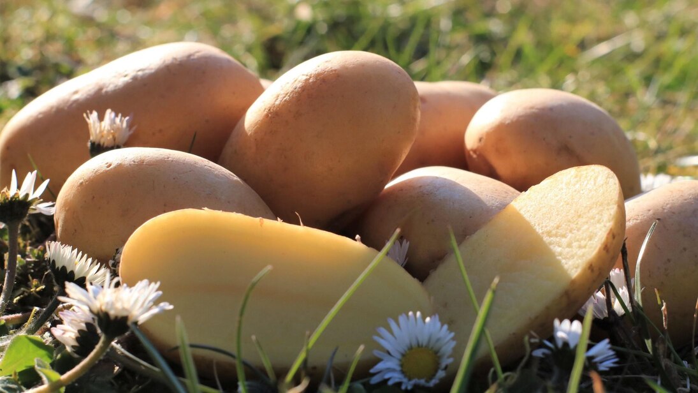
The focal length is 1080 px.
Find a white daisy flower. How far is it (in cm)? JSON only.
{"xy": [117, 303], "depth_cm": 24.5}
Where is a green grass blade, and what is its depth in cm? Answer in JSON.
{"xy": [340, 305], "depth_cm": 25.5}
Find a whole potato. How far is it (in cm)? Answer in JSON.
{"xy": [141, 195], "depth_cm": 30.4}
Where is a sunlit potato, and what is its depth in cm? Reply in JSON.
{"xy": [277, 302], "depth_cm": 27.9}
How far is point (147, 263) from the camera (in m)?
0.276
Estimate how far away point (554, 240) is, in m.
0.289
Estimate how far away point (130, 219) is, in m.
0.303
